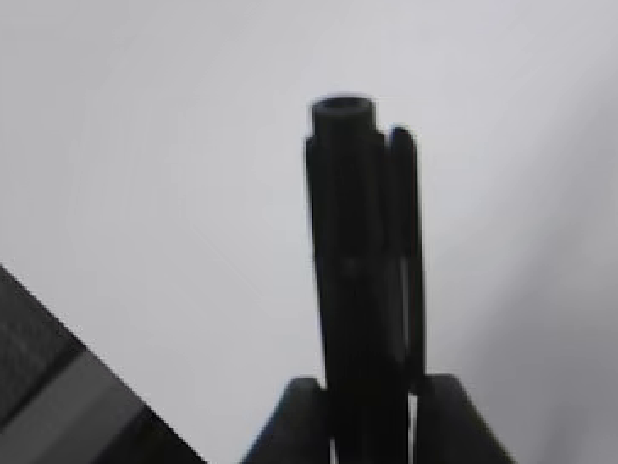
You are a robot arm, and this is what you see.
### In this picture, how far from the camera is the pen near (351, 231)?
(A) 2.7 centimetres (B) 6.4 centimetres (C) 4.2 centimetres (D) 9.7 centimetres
(D) 9.7 centimetres

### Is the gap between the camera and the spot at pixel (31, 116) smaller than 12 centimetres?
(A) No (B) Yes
(A) No

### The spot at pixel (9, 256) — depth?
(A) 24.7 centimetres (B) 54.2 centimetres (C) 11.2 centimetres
(A) 24.7 centimetres

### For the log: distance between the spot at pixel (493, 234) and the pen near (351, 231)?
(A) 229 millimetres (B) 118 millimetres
(B) 118 millimetres

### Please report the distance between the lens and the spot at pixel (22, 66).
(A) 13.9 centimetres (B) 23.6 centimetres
(B) 23.6 centimetres

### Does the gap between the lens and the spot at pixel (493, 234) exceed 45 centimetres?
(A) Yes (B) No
(B) No

